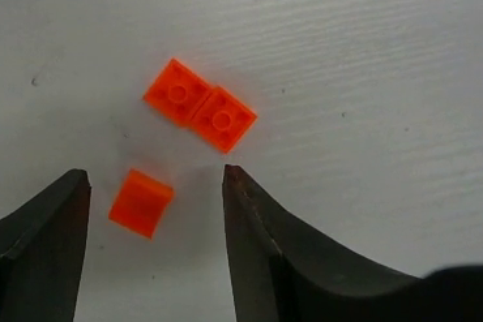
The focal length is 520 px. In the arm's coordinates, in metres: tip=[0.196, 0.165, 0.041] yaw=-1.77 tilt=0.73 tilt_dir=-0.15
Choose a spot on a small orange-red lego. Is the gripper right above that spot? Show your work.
Small orange-red lego: pixel (142, 198)
Going straight down, the gripper lands at: (161, 161)
Error right in the image ≈ -0.006 m
Error up in the image ≈ -0.012 m
Image right, in the arm's axes = (cos(yaw), sin(yaw)) = (cos(-1.77), sin(-1.77)) = (-0.198, -0.980)
Image up, in the arm's axes = (-sin(yaw), cos(yaw)) = (0.980, -0.198)
Move = error right · image right + error up · image up = -0.006 · (-0.198, -0.980) + (-0.012) · (0.980, -0.198) = (-0.011, 0.008) m
New position = tip + move = (0.196, 0.165) + (-0.011, 0.008) = (0.185, 0.173) m
Length of the move = √((-0.011)² + 0.008²) = 0.014 m
Lined up (within 0.02 m)? 0.014 < 0.02, so yes
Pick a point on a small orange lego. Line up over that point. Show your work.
Small orange lego: pixel (178, 91)
Going straight down, the gripper lands at: (161, 161)
Error right in the image ≈ 0.006 m
Error up in the image ≈ 0.023 m
Image right, in the arm's axes = (cos(yaw), sin(yaw)) = (cos(-1.77), sin(-1.77)) = (-0.198, -0.980)
Image up, in the arm's axes = (-sin(yaw), cos(yaw)) = (0.980, -0.198)
Move = error right · image right + error up · image up = 0.006 · (-0.198, -0.980) + 0.023 · (0.980, -0.198) = (0.021, -0.010) m
New position = tip + move = (0.196, 0.165) + (0.021, -0.010) = (0.217, 0.155) m
Length of the move = √(0.021² + (-0.010)²) = 0.023 m
Lined up to begin with (within 0.02 m)? 0.023 ≥ 0.02, so no
